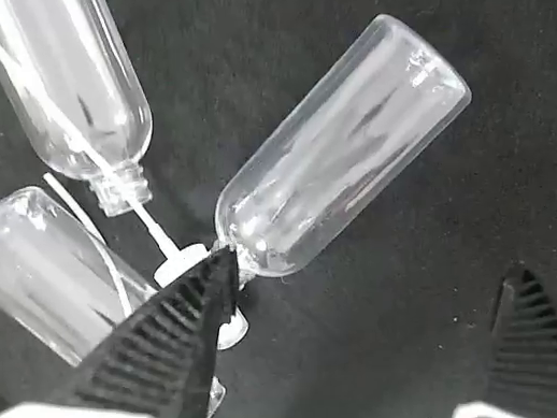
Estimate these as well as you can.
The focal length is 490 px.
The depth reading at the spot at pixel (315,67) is 18.0 centimetres.
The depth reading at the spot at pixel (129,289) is 20.8 centimetres.
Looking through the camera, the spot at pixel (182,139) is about 19.3 centimetres away.
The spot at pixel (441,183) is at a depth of 18.9 centimetres.
